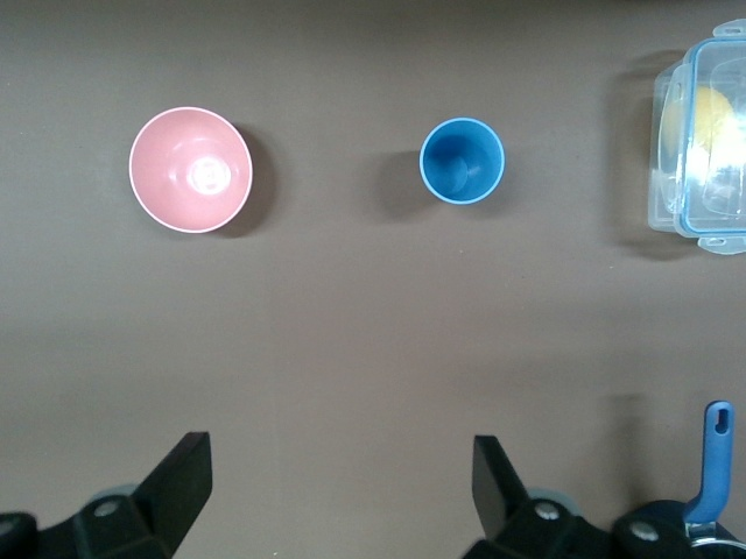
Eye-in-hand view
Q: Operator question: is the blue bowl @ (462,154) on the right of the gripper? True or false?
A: True.
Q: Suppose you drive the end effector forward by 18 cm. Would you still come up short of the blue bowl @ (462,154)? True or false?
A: True.
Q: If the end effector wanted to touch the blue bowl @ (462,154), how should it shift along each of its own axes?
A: 11.5 cm to the right, 16.5 cm up, 38.1 cm forward.
